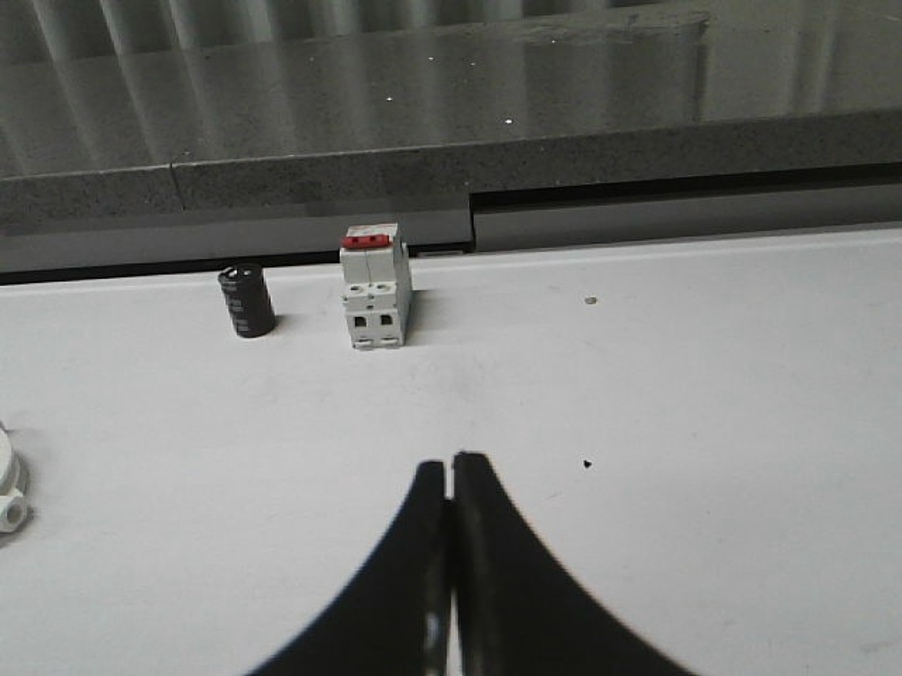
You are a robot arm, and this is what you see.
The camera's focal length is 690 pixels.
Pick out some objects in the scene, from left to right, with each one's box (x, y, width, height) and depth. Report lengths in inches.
black cylinder: [218, 263, 58, 75], 18.5 in
white plastic object: [340, 224, 72, 125], 17.5 in

